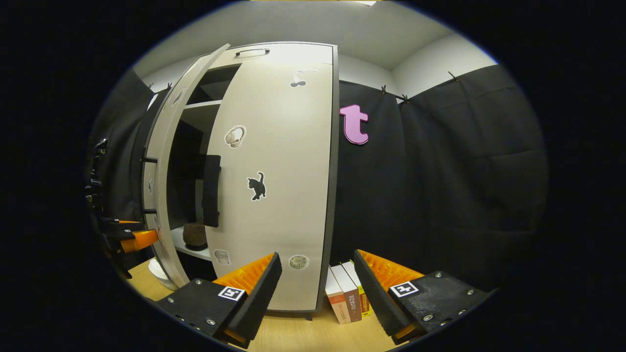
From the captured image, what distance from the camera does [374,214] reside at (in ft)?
2.518

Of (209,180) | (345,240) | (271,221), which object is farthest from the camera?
(345,240)

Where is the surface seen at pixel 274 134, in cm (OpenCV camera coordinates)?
(-7.8, -10.1, 28.5)

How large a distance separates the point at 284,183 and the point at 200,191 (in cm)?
53.7

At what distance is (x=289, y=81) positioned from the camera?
300mm

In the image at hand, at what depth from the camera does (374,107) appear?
0.840m

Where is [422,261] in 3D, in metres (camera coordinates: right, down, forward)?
(0.630, 0.538, 0.624)

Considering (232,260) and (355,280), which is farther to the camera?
(355,280)

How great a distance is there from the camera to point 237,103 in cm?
27.2

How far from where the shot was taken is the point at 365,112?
0.819 m

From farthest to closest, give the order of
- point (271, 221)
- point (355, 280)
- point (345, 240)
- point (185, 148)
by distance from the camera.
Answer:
1. point (345, 240)
2. point (185, 148)
3. point (355, 280)
4. point (271, 221)

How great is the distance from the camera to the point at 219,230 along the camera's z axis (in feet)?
0.840

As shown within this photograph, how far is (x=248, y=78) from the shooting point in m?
0.282

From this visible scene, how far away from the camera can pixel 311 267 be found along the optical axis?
293mm

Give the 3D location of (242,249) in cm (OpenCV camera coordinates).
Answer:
(-14.4, 15.9, 26.4)

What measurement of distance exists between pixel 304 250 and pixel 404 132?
3.418ft

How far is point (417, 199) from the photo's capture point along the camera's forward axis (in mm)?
780

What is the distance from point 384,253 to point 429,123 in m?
0.950

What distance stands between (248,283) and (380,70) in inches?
84.16

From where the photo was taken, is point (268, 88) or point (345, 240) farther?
point (345, 240)

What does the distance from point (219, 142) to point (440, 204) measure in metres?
0.976

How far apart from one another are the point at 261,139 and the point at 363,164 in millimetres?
616
